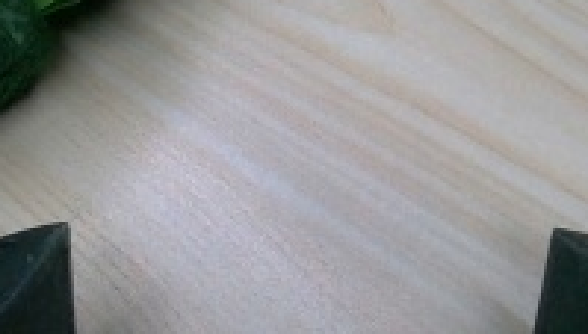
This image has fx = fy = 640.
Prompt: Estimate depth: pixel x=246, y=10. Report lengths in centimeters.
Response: 14.7 cm

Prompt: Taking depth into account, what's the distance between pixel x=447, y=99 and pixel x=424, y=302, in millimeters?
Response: 46 mm

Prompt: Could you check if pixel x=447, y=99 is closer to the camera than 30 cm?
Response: Yes

